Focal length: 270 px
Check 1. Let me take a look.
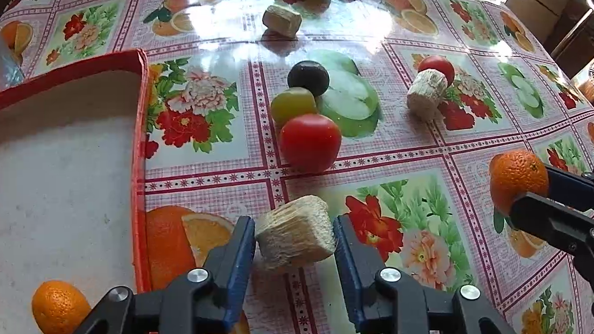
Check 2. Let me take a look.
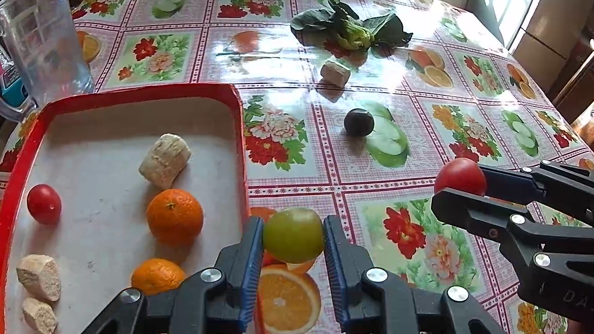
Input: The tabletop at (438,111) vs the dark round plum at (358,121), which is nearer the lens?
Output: the dark round plum
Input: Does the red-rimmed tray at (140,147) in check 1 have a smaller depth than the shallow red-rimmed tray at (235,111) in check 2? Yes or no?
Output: yes
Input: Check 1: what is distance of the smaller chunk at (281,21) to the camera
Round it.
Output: 0.20 m
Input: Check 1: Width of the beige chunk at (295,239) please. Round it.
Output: 0.03 m
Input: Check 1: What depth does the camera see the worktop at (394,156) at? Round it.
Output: 0.17 m
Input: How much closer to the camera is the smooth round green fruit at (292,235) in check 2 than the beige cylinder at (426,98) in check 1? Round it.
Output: 0.06 m
